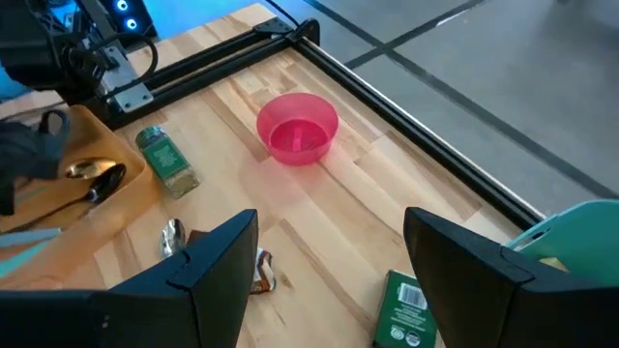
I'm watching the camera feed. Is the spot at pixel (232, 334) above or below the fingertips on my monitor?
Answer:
Below.
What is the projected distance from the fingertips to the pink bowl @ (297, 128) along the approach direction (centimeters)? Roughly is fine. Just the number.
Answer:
40
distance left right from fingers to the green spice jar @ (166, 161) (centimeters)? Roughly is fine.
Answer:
left by 20
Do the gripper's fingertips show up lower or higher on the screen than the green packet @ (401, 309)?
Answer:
Higher.
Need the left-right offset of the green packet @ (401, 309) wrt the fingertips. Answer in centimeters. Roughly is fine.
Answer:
right by 9
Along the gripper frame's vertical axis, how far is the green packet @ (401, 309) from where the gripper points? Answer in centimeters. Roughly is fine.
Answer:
down by 19
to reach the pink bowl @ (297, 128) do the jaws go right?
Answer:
No.
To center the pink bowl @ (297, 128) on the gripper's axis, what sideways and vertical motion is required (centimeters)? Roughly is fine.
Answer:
left by 3, down by 6
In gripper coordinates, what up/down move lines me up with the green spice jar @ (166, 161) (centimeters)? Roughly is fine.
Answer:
down by 8
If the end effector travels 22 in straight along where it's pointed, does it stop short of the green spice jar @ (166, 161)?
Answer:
No.
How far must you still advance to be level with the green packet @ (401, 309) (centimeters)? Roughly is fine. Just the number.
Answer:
16
